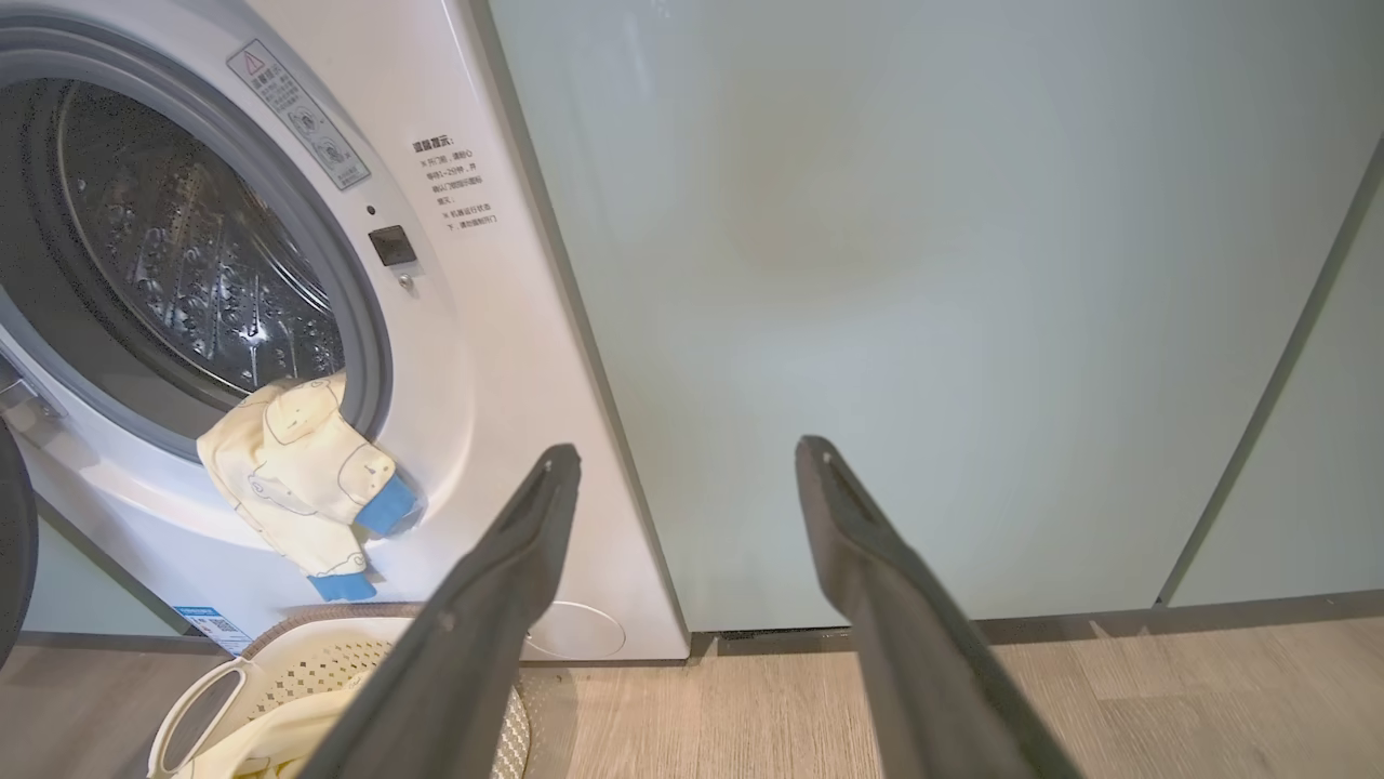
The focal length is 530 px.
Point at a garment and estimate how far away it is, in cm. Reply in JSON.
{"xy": [305, 479], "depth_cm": 42.7}
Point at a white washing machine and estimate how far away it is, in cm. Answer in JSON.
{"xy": [285, 268], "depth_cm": 42.7}
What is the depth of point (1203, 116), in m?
0.237
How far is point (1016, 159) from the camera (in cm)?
25.4
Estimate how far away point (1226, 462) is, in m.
0.357
